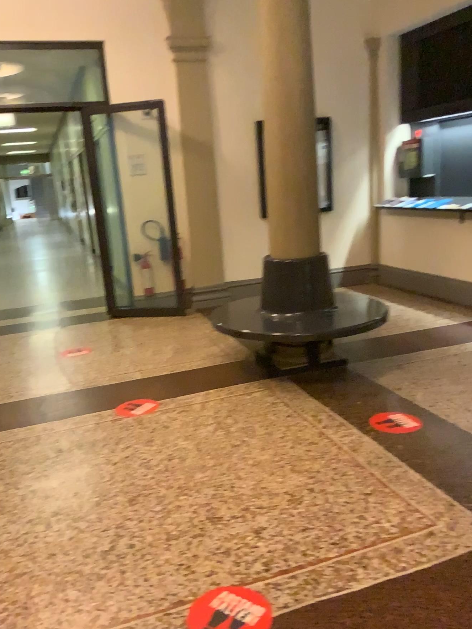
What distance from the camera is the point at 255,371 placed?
4.31m

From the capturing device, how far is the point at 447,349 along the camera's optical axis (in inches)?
178

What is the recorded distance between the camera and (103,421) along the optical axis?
11.9ft

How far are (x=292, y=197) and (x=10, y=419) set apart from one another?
2.47 meters

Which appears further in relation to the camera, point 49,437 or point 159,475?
point 49,437

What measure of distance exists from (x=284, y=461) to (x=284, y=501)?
0.37m

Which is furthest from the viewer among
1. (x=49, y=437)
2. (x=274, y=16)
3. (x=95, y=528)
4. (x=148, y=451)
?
(x=274, y=16)

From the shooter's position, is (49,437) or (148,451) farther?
(49,437)

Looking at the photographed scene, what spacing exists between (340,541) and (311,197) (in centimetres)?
258

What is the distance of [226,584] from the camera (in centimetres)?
209

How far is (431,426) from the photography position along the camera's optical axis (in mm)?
3218

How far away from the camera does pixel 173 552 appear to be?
2.28m

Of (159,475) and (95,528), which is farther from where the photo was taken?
(159,475)

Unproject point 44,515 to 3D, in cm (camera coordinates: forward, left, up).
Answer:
(260, 88, -92)

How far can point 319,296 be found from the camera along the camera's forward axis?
4227mm

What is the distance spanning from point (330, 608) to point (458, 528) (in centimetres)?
69

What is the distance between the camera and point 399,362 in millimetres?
4295

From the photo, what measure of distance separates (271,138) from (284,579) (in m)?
2.95

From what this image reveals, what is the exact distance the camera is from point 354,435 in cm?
319

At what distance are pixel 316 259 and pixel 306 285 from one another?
227 millimetres

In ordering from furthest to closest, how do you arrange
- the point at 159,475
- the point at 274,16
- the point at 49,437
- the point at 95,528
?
the point at 274,16 > the point at 49,437 > the point at 159,475 > the point at 95,528

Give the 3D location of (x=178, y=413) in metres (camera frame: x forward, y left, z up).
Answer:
(3.66, 0.37, -0.64)

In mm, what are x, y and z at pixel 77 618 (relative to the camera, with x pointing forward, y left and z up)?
(1964, 554, -1060)
